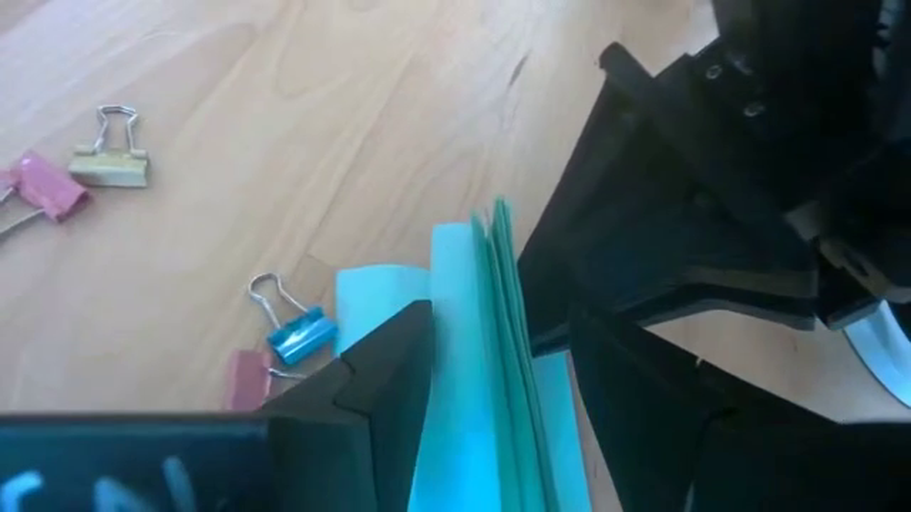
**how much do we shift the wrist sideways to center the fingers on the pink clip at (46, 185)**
4.2 inches left

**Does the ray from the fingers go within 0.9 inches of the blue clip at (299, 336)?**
No

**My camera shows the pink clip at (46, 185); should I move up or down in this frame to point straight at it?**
Up

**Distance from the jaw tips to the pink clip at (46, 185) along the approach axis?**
0.4 inches

